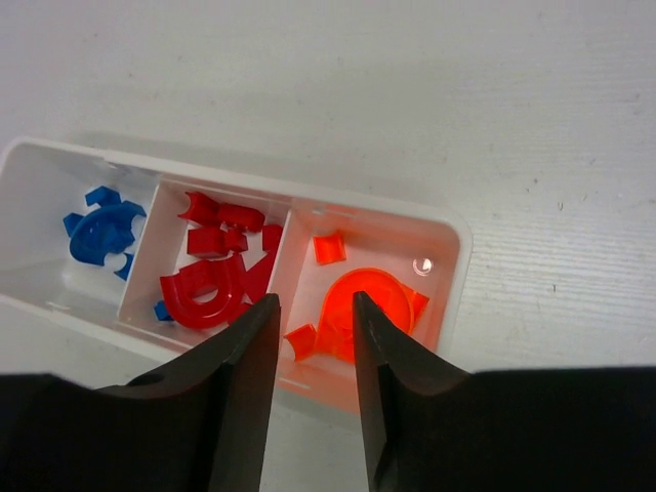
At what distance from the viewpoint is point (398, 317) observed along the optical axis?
19.2 cm

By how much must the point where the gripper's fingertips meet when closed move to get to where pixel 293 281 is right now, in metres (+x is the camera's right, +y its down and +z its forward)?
(-0.016, -0.001, 0.084)

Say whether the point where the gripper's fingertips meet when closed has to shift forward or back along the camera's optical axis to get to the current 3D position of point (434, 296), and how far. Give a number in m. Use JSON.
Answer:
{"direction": "forward", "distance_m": 0.064}

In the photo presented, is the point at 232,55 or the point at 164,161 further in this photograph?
the point at 232,55

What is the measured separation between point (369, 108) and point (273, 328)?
173mm

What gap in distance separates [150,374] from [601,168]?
0.771 ft

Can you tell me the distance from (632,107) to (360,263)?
0.169 meters

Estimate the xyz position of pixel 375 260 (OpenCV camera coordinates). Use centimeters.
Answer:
(2.6, 0.7, 23.2)

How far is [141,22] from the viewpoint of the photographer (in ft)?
1.052

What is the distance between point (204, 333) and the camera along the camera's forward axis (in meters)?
0.241

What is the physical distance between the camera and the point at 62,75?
33.3 centimetres

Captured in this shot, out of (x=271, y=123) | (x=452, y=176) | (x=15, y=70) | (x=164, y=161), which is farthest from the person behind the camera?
(x=15, y=70)

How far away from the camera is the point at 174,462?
2.27 inches

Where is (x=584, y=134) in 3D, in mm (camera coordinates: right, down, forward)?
(139, -62, 219)

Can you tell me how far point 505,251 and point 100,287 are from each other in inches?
10.42

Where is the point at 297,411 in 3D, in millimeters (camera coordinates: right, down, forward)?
(-19, 94, 233)

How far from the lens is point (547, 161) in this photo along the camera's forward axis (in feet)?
0.727

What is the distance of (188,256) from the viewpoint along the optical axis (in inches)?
10.37

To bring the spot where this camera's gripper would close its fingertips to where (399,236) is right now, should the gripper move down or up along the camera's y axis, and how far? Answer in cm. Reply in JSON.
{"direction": "up", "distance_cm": 2.6}

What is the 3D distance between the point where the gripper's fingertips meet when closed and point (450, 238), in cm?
6.6

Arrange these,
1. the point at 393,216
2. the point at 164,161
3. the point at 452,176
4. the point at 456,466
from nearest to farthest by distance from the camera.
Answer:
1. the point at 456,466
2. the point at 393,216
3. the point at 164,161
4. the point at 452,176

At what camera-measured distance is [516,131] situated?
0.751 feet

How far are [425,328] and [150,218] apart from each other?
165 mm

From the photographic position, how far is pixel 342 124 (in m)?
0.258

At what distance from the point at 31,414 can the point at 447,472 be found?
0.132 ft

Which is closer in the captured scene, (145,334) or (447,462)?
(447,462)

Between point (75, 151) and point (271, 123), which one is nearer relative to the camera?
point (75, 151)
